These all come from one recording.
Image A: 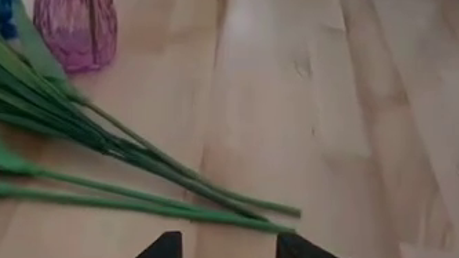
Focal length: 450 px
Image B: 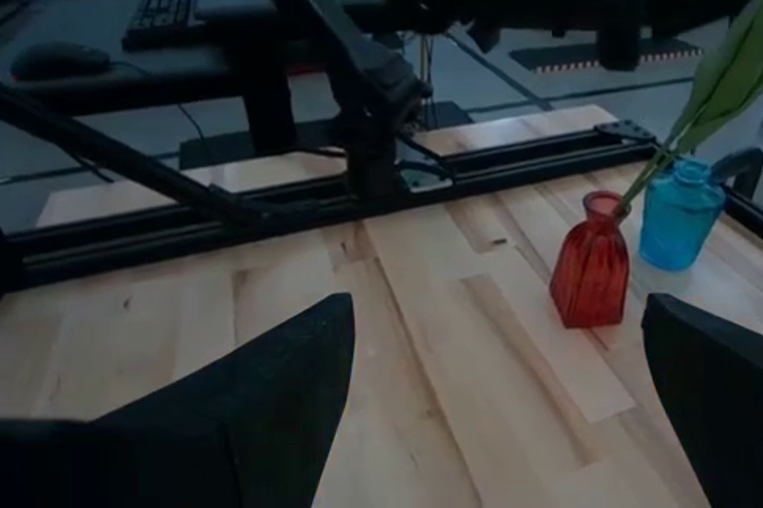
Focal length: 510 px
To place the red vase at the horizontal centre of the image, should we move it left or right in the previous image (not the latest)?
Right

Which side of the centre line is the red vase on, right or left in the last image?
Right

